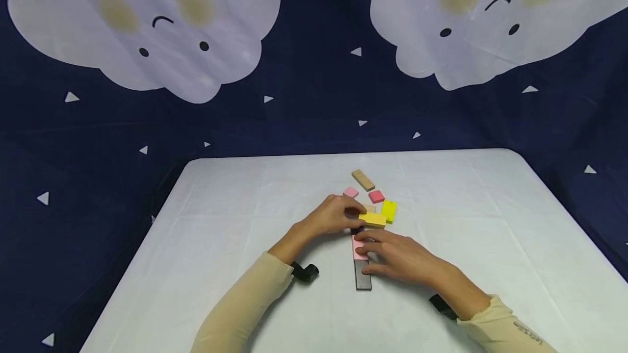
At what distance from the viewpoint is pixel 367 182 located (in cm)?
62.1

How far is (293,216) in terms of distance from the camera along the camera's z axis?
57.8cm

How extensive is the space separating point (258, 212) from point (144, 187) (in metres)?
0.341

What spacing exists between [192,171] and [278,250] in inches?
17.95

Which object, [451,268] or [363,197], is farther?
[363,197]

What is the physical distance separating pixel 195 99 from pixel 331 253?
0.524m

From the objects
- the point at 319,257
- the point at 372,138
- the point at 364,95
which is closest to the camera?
the point at 319,257

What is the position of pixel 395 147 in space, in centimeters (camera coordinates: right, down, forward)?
(25.2, -9.9, 70.0)

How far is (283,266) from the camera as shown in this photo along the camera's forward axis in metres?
0.406

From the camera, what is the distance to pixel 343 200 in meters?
0.481

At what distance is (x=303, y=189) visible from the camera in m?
0.631

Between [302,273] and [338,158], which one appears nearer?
[302,273]

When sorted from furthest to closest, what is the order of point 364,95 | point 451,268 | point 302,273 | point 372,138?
point 372,138, point 364,95, point 302,273, point 451,268

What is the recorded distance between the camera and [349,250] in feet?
1.668

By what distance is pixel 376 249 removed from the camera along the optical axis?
42.6 centimetres

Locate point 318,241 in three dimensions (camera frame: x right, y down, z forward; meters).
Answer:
(0.014, 0.164, 0.534)

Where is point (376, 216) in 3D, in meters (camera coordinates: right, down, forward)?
(0.147, 0.101, 0.532)

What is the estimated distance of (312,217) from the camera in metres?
0.476

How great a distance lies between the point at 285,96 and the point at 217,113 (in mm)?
198

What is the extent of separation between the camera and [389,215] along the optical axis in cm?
54.9

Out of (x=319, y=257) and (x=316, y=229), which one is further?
(x=319, y=257)

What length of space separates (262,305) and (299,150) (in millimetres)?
476

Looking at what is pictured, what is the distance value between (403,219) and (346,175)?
19.5cm
